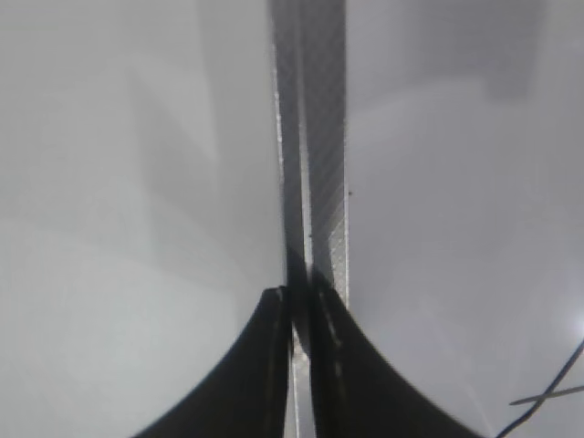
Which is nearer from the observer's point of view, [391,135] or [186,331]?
[391,135]

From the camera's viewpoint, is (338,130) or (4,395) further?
(4,395)

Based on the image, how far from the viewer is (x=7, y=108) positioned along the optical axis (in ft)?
0.416

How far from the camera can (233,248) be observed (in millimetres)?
143

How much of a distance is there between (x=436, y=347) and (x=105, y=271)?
0.106 meters

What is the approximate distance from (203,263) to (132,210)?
0.090 ft

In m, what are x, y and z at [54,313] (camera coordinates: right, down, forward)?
(-0.079, 0.036, 0.150)

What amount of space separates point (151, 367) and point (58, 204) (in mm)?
64

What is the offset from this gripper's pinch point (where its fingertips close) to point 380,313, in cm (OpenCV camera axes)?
(2.3, -0.1, 0.8)

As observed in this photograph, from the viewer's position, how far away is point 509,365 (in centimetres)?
14.2

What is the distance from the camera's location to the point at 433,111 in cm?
11.0

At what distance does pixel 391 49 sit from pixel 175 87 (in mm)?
60

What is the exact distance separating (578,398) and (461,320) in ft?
0.203

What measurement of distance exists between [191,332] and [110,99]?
8.0 cm

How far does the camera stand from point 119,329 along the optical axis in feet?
0.501

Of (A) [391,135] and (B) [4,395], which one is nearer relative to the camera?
(A) [391,135]

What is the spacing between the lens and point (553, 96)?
0.113m

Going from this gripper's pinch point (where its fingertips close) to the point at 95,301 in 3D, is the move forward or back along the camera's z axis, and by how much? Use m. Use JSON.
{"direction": "forward", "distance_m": 0.028}

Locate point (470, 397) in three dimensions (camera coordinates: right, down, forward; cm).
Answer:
(5.8, 6.2, 14.7)

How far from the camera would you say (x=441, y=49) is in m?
0.106

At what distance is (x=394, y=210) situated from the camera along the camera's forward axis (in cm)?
11.7

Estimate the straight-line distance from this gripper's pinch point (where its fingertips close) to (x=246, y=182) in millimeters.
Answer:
42

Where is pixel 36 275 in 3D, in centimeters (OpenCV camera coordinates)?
(-8.2, 2.3, 14.5)

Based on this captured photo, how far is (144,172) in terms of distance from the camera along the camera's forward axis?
134 mm

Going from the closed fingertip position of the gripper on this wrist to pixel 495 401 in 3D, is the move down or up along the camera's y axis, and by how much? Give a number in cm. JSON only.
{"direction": "down", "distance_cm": 3.3}
